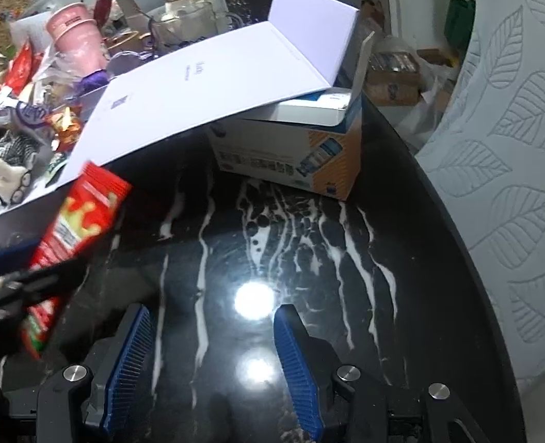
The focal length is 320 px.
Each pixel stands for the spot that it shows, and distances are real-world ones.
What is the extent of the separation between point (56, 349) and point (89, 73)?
414 mm

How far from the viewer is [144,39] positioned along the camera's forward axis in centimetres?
49.6

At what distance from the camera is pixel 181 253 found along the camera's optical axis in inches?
8.99

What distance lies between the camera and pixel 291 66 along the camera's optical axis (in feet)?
0.749

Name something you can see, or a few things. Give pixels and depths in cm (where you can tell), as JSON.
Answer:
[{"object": "box", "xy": [11, 215], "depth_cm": 21.9}, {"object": "grey leaf-patterned chair", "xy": [528, 143]}, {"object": "cardboard carton", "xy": [296, 147], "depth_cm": 21.8}, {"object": "red packet", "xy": [77, 226], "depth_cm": 16.3}]

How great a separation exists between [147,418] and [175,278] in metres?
0.100

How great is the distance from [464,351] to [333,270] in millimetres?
101

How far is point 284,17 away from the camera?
283 mm

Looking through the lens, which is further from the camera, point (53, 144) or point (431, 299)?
point (53, 144)

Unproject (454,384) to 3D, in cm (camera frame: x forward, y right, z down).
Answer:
(14.0, 10.7, 8.8)

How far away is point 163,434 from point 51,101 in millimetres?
457

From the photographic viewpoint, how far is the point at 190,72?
275 millimetres

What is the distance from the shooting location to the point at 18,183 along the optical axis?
30.5 cm

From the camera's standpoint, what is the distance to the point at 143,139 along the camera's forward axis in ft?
0.694

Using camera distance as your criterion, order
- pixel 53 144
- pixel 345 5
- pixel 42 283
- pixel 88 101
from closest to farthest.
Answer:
1. pixel 42 283
2. pixel 345 5
3. pixel 53 144
4. pixel 88 101

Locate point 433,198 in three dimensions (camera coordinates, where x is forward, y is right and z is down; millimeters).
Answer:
(226, 127, -18)

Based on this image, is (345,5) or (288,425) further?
(345,5)

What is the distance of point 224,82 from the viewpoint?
0.776 feet
